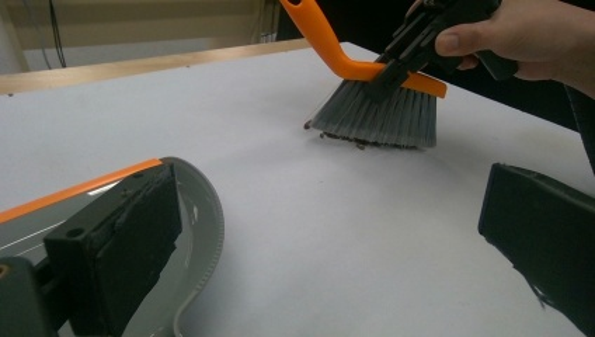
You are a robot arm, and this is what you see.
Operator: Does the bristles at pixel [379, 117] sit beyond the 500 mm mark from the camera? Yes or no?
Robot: No
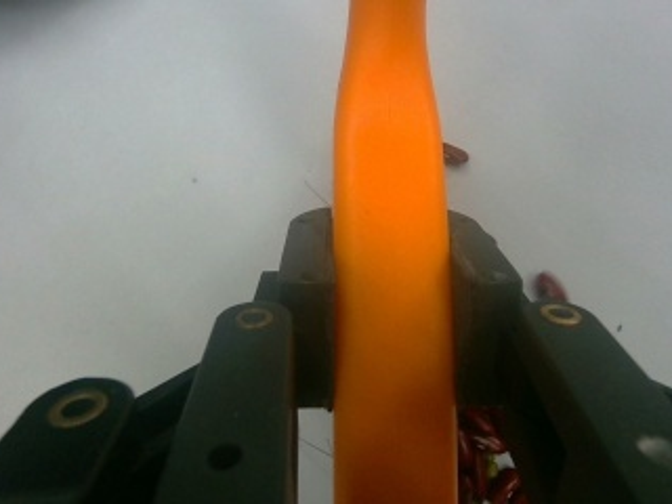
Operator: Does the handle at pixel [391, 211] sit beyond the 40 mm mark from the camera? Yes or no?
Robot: Yes
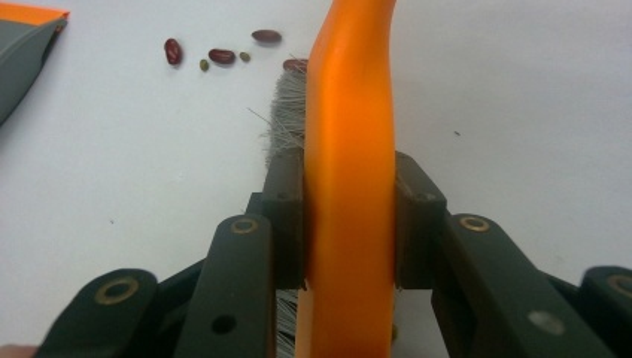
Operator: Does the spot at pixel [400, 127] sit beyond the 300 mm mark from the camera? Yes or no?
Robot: No
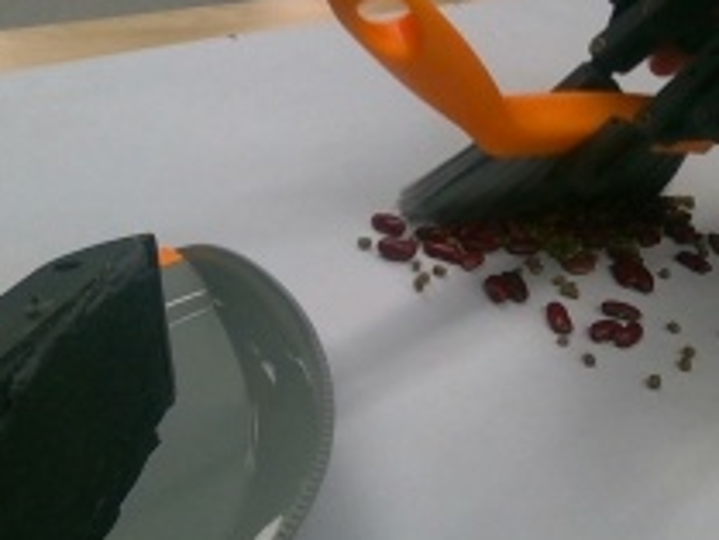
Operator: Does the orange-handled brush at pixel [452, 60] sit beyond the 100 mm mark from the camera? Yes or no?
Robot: Yes
